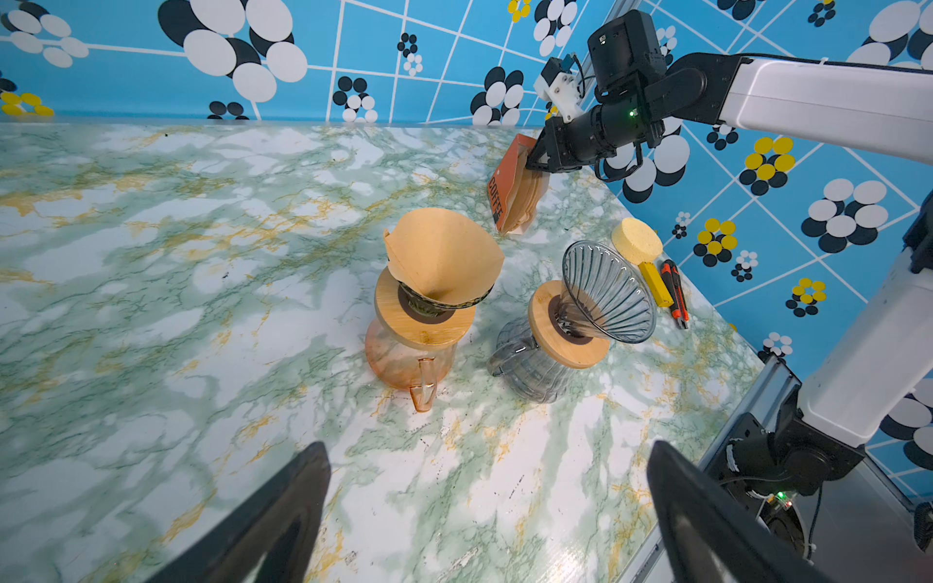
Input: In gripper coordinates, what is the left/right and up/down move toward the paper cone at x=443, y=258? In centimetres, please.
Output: left: 3.8 cm, down: 4.5 cm
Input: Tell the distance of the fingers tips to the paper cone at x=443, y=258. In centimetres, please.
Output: 23.6 cm
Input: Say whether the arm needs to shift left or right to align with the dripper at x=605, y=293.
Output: right
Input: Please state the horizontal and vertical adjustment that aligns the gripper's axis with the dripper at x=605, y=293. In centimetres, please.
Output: right: 13.7 cm, down: 9.8 cm
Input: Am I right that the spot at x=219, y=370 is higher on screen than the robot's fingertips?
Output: yes
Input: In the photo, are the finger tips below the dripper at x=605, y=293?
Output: yes
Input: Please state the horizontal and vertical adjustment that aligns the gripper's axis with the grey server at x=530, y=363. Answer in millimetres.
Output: right: 53 mm, down: 167 mm
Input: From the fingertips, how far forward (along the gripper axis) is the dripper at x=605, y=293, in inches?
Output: 10.0 in
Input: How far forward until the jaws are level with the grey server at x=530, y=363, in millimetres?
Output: 225 mm
